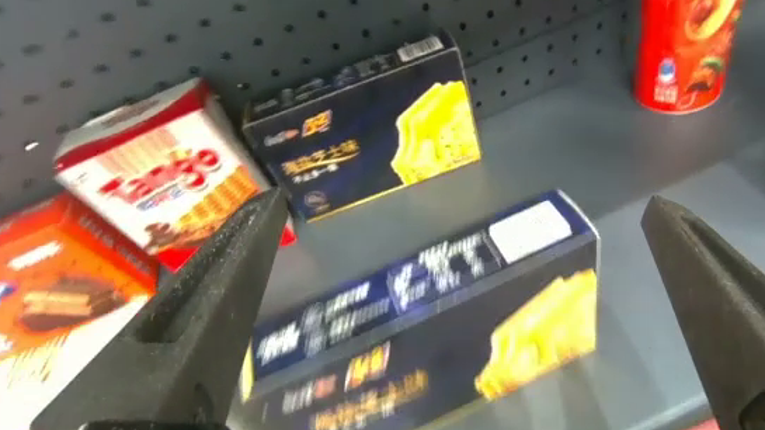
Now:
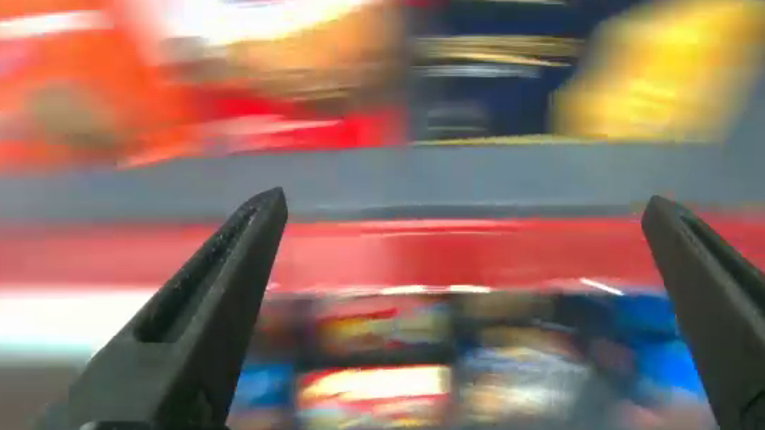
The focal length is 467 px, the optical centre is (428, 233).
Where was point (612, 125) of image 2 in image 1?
[511, 379]
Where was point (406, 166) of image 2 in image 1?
out of view
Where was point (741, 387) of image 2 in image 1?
on the gripper
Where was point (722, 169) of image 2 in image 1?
[629, 378]
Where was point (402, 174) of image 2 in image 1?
out of view
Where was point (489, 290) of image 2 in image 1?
out of view
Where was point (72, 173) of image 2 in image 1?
out of view
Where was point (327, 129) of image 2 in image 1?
out of view
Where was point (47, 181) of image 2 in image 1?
out of view
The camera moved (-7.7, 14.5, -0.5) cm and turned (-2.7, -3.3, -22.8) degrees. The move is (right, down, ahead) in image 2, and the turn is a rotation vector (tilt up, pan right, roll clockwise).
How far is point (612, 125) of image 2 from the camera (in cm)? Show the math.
Match in image 1: (511, 379)
Lens distortion: small
Corrected for the turn = (511, 379) rotated by (2.7, 3.3, 22.8) degrees = (478, 383)
Shift in y = 383 − 125 = 258 px
Pixels from centre = 383 − 233 = 150 px
Depth = (focal length × move down − pixels from centre × move ahead) / shift = (467 × 14.5 − 150 × (-0.5)) / 258 = (6771.5 − (-75)) / 258 = 6846.5 / 258 = 26.5 cm
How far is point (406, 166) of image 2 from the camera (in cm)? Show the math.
Match in image 1: out of view, so can't triangulate
Depth ≈ 26.7 cm
